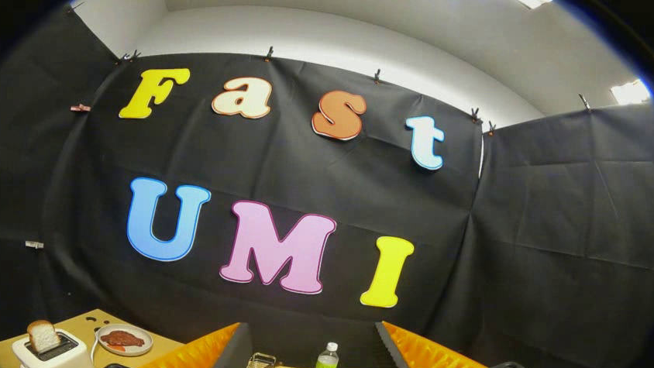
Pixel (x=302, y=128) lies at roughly 929 mm from the camera.
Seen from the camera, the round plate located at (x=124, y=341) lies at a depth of 443 mm.
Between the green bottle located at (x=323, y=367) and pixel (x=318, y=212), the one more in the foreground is the green bottle located at (x=323, y=367).
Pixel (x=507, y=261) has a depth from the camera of 718 mm.
